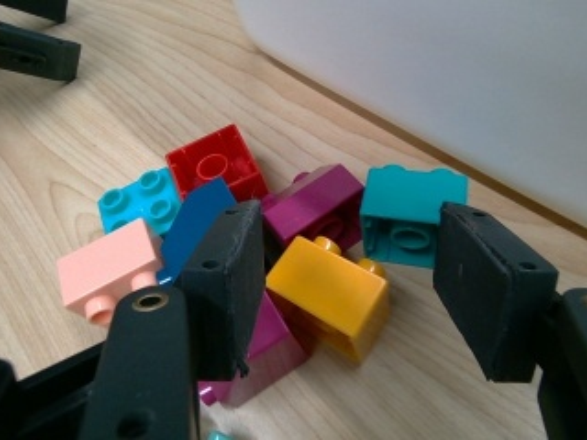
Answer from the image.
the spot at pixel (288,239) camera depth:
5 inches
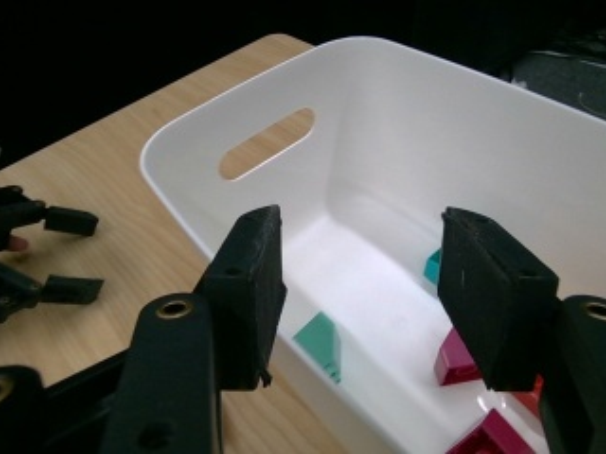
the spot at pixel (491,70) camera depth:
61 inches
